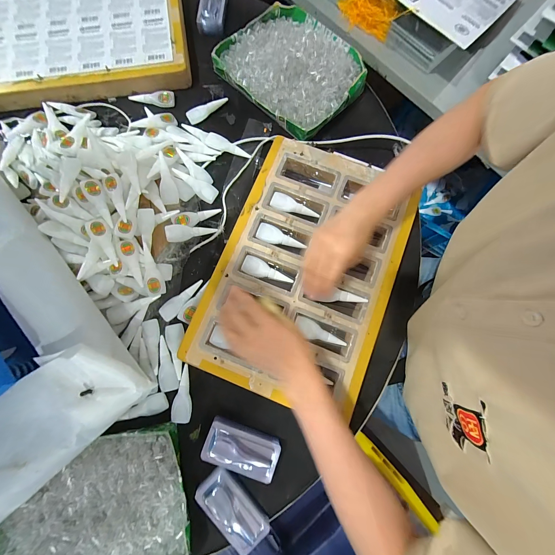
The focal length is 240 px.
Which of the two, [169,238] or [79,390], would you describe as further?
[169,238]

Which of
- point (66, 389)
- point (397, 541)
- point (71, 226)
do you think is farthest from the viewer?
point (71, 226)

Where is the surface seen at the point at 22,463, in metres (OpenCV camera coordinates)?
(-0.318, 0.231, 0.305)

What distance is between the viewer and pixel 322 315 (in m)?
0.391

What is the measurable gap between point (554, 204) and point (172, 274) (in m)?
0.472

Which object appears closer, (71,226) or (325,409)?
(325,409)

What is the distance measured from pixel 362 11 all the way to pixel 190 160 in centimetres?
51.2

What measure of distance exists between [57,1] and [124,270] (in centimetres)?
60.1

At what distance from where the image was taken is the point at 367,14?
53.1 cm

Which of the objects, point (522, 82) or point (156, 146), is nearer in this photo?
point (522, 82)

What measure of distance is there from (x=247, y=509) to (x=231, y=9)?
0.974 metres

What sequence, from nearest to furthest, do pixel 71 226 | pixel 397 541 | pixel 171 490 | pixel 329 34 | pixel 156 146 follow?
1. pixel 397 541
2. pixel 171 490
3. pixel 71 226
4. pixel 156 146
5. pixel 329 34

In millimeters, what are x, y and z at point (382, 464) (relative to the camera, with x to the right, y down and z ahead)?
(222, 397, 528)

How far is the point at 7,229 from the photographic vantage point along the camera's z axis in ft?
1.218

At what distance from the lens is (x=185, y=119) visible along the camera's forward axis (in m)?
0.484

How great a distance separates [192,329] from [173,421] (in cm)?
14.7

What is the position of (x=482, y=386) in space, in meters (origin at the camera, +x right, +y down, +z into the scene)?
(0.159, 0.085, 0.193)

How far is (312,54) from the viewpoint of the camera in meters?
0.500

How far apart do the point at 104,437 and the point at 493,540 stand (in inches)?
17.75

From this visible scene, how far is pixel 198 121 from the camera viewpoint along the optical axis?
19.09 inches

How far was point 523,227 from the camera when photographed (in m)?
0.210

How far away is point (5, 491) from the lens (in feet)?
0.995

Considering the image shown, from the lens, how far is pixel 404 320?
0.441 m
